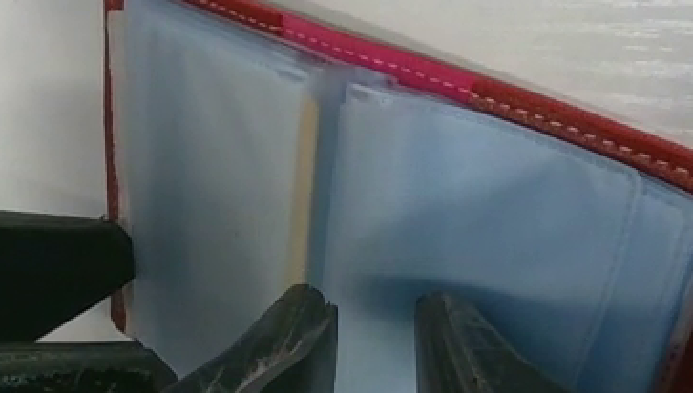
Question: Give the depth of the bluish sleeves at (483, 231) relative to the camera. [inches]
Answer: 5.6 inches

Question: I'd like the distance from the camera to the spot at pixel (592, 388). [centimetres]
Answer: 13.3 centimetres

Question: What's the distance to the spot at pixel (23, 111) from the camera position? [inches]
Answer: 9.9 inches

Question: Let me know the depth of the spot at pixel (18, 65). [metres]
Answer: 0.247 metres

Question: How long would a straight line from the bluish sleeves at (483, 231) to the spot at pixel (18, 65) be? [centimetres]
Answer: 16.7 centimetres

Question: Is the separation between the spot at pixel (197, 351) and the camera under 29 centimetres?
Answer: yes

